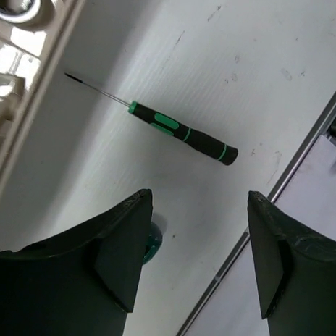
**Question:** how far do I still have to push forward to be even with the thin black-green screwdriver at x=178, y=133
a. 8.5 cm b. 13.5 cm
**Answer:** a

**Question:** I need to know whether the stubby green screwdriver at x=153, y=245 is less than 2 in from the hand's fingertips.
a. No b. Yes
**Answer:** a

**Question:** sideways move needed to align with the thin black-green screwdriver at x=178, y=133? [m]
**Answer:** left 0.020 m

